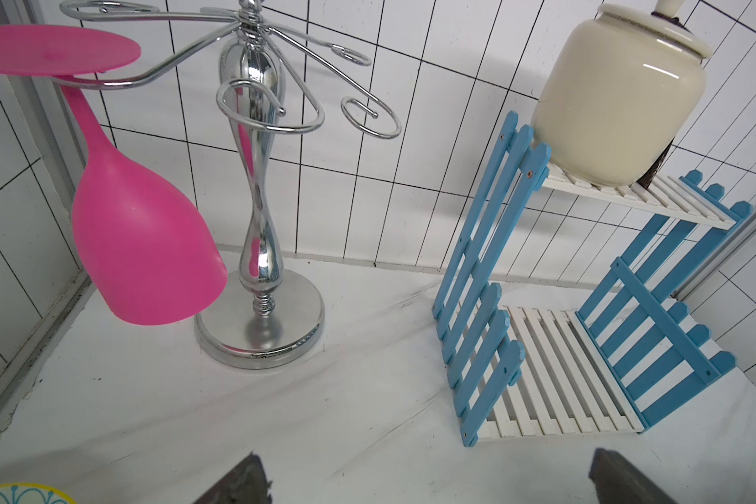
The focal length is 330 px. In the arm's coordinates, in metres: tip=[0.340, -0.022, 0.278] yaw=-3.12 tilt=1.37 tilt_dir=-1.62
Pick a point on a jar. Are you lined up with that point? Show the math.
Jar: pixel (623, 88)
Spot straight below the gripper: below the picture
Error right in the picture ≈ 0.139 m
Error up in the picture ≈ 0.246 m
Picture right, in the arm's axes = (cos(yaw), sin(yaw)) = (cos(-3.12), sin(-3.12)) = (-1.000, -0.022)
Picture up, in the arm's axes = (-sin(yaw), cos(yaw)) = (0.022, -1.000)
Move = error right * picture right + error up * picture up = 0.139 * (-1.000, -0.022) + 0.246 * (0.022, -1.000) = (-0.134, -0.249) m
Goal = tip + move = (0.340, -0.022) + (-0.134, -0.249) = (0.206, -0.271) m
Length of the move = sqrt((-0.134)^2 + (-0.249)^2) = 0.283 m
Lined up (within 0.02 m)? 0.283 >= 0.02, so no
